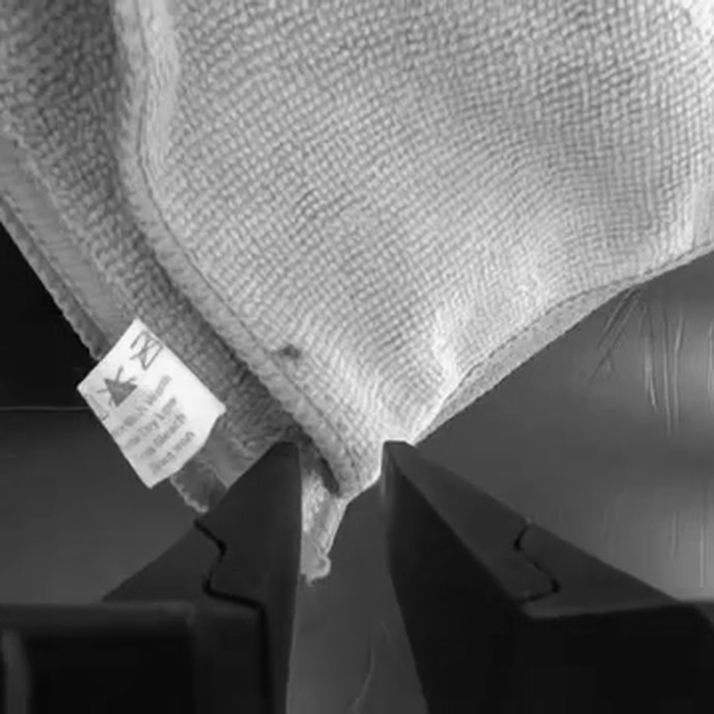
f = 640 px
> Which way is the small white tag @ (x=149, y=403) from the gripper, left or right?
Left
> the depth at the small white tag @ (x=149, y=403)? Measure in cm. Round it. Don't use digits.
Ten centimetres
